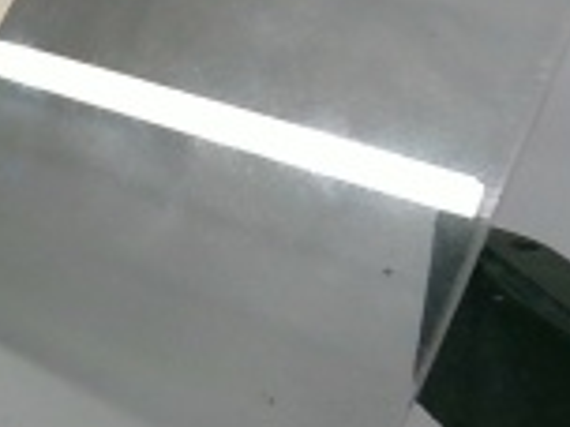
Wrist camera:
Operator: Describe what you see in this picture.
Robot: A clear, glossy sheet or panel with a bright strip of light reflected across it lies over a pale surface, with a dark object at the lower right.
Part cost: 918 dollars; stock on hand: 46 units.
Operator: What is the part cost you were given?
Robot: The part cost is 918 dollars.
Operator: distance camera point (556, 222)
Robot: 17.8 centimeters.
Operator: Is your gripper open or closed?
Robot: I can't tell, because no gripper fingers are clearly visible in this view.
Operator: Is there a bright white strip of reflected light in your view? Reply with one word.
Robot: Yes
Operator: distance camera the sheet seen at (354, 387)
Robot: 15.9 centimeters.
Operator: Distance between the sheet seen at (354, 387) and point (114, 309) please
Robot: 5.1 centimeters.
